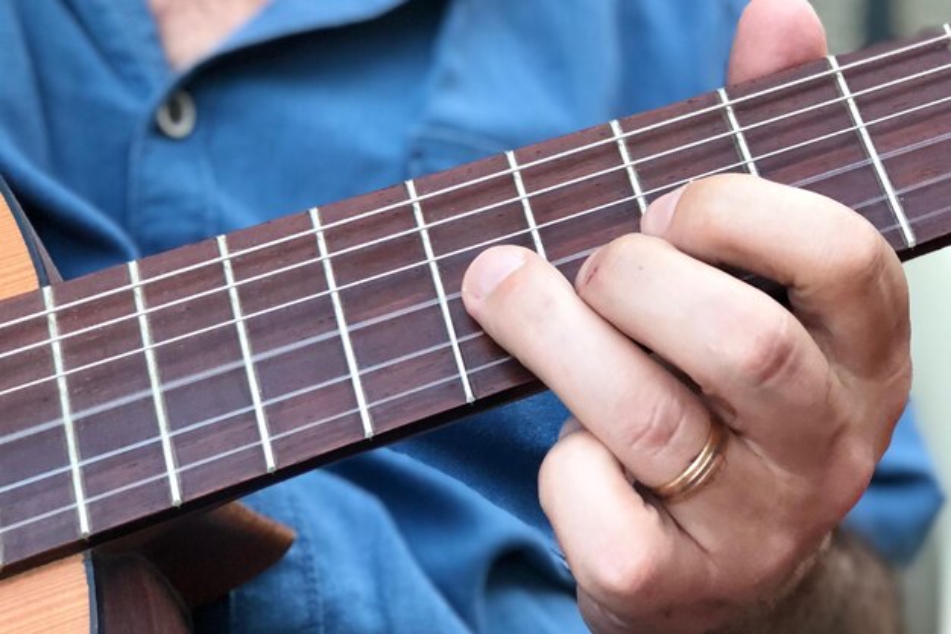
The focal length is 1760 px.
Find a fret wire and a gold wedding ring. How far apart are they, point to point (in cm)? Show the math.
Fret wire: pixel (67, 414), depth ≈ 41.0 cm
Gold wedding ring: pixel (698, 467), depth ≈ 39.9 cm
Gap in the image plane ≈ 14.6 cm
Depth gap = 41.0 − 39.9 = 1.1 cm
Straight-line distance = √(gap in the image plane² + depth gap²) = √(14.6² + 1.1²) = 14.6 cm
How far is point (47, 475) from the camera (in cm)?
40.6
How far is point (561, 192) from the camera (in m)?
0.418
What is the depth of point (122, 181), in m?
0.490
